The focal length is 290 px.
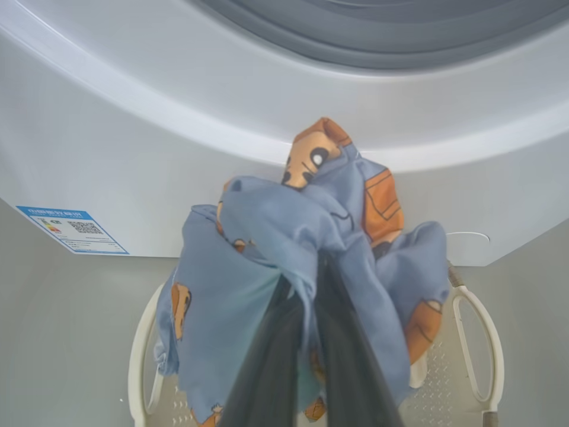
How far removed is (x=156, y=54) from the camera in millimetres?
165

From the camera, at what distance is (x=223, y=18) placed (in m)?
0.145

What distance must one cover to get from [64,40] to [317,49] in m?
0.131

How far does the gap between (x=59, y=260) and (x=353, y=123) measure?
42.0cm

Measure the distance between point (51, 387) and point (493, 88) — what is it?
505mm

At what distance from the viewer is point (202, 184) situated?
248mm

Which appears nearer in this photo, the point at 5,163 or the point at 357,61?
the point at 357,61

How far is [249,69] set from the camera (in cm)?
17.2

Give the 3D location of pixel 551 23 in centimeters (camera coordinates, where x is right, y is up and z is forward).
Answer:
(14.0, 10.1, 13.2)

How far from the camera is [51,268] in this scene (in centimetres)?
40.5

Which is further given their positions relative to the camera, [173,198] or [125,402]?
[125,402]

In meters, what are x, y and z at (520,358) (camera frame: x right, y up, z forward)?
(0.322, -0.200, 0.364)

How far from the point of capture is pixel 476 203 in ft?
0.866

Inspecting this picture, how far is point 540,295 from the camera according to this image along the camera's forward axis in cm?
40.8

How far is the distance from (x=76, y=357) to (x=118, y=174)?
252 mm

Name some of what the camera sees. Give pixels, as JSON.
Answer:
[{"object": "light-blue soft garment", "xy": [260, 237]}]

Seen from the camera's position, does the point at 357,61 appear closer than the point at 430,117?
Yes

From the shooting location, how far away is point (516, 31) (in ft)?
0.457
